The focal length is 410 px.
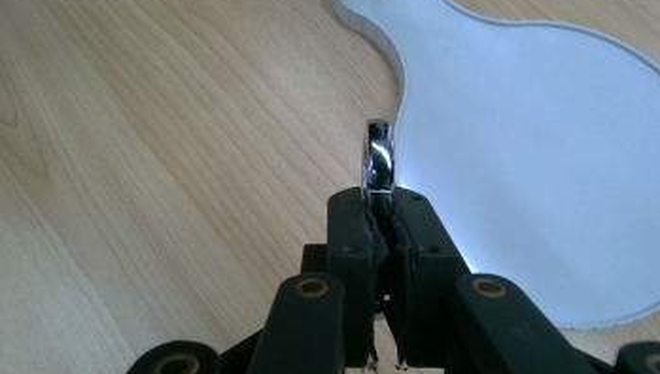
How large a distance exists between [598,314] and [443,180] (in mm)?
95

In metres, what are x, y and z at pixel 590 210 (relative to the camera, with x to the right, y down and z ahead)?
(0.131, 0.012, 0.202)

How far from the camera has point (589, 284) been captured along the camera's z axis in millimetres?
191

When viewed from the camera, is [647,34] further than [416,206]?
Yes

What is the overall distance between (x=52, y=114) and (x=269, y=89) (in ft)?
0.42

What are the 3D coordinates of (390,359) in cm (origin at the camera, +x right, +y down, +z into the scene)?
(3.0, 8.4, 19.7)

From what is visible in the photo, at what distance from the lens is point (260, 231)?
8.61 inches

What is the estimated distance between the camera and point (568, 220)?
0.20 meters

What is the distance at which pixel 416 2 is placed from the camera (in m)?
0.24

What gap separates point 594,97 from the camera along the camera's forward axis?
0.726ft

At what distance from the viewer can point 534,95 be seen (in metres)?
0.22

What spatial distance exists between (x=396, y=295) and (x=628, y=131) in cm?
20.1

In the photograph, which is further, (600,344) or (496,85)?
(496,85)

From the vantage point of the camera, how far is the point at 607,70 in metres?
0.23

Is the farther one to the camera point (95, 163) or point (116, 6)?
point (116, 6)

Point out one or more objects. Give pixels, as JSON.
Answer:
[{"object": "small shiny metal ring", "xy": [377, 159]}]

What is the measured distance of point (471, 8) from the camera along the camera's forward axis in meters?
0.26
